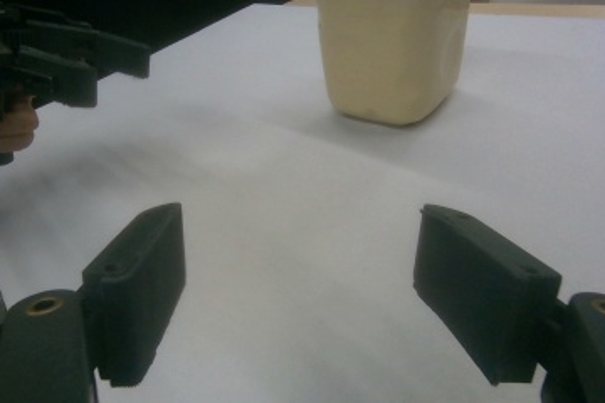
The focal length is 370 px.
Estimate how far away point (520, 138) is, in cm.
23.5
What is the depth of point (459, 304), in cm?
8.4
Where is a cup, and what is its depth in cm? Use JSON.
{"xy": [392, 56], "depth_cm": 23.2}
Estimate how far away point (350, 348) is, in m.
0.16
